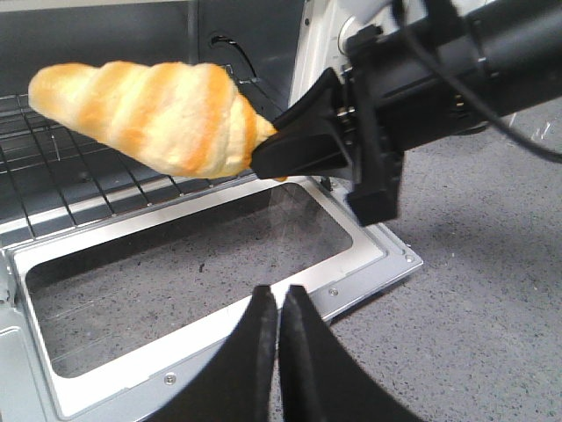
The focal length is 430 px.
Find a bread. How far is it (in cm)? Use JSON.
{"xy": [180, 118], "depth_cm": 22.3}
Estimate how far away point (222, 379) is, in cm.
7.1
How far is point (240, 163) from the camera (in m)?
0.243
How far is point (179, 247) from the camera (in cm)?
36.6
